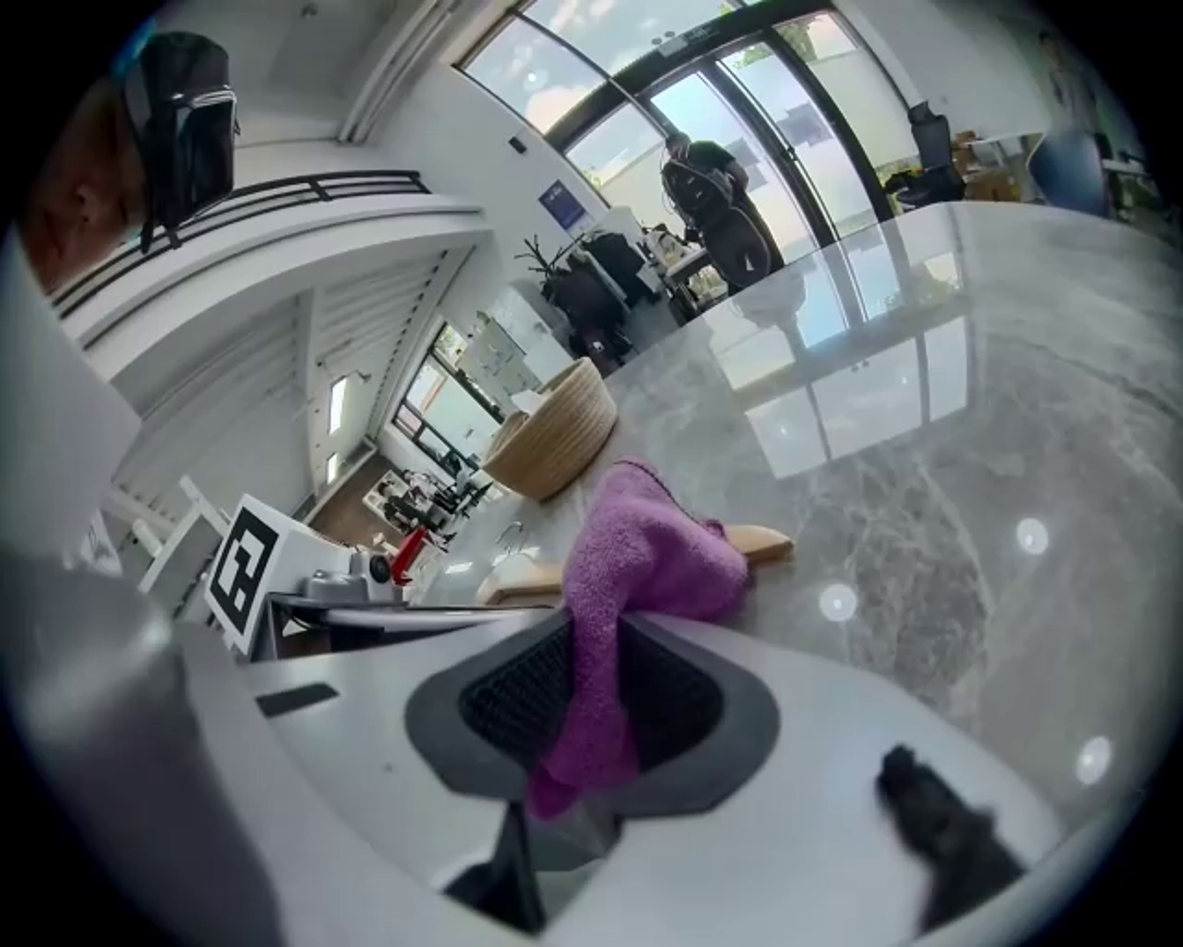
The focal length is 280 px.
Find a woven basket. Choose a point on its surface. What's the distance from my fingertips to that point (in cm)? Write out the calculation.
Where the fingertips would meet: pixel (578, 603), depth ≈ 10.7 cm
Woven basket: pixel (540, 452), depth ≈ 31.5 cm
Ahead = object depth - fingertip depth = 31.5 - 10.7 = 20.8 cm
Right of the fingertips ≈ -5.6 cm
Down from the fingertips ≈ -7.5 cm
Total distance = √(ahead² + right² + down²) = √(20.8² + (-5.6)² + (-7.5)²) = 22.8 cm
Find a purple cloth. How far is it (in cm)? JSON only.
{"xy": [638, 557], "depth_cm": 10.0}
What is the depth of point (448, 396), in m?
4.28
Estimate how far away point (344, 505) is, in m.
3.85
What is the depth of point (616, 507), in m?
0.11
